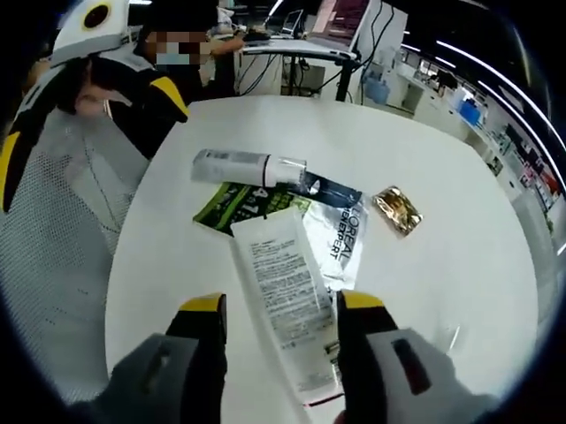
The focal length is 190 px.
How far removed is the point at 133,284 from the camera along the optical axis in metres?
0.122

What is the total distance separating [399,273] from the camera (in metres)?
0.150

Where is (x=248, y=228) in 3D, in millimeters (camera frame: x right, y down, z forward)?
(-28, 14, 154)

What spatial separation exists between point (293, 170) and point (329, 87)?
1.907m

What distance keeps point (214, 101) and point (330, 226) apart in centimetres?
38.1

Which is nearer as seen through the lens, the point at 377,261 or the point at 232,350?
the point at 232,350

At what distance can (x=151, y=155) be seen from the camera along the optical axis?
0.234m

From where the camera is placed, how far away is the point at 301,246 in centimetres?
14.1

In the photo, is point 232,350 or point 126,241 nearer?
point 232,350

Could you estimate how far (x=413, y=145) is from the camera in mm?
313

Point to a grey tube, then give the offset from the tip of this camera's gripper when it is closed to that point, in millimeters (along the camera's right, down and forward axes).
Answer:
(243, 168), offset (-49, -99, 52)

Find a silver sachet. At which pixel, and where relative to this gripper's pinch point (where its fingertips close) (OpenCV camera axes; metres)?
(340, 243), offset (0.044, -0.026, 0.036)

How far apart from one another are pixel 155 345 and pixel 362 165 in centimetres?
28.1

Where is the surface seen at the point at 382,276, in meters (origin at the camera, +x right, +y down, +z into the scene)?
(0.095, 0.060, 0.148)

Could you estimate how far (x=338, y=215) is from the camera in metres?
0.181

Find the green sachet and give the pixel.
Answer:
[235,203]

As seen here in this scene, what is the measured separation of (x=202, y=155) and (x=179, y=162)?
0.216ft

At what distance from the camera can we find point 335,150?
0.838 feet

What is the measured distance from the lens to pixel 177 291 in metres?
0.127

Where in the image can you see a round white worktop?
[460,230]

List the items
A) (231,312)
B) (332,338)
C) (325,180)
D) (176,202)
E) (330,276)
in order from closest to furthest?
(332,338) < (231,312) < (330,276) < (176,202) < (325,180)
